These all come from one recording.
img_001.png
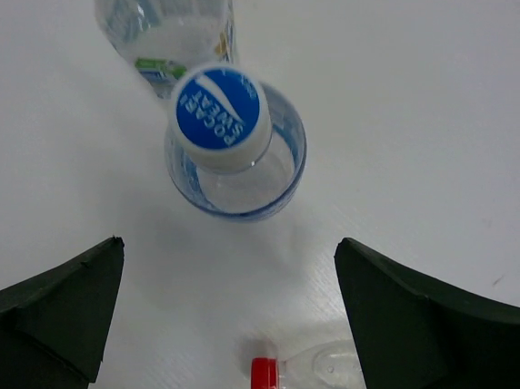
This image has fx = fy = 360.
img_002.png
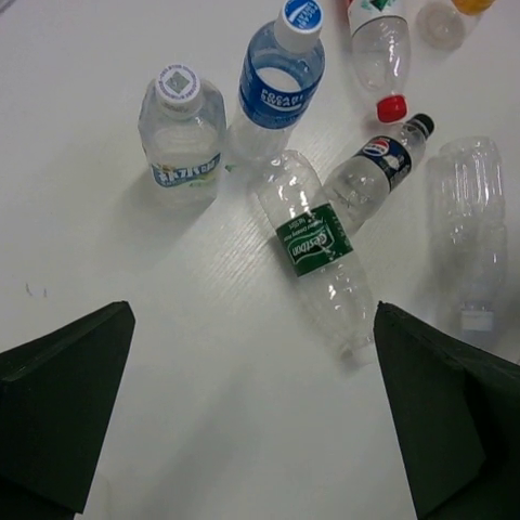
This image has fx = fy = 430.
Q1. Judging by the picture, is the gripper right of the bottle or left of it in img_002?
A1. left

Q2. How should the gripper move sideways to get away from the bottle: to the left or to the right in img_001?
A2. right

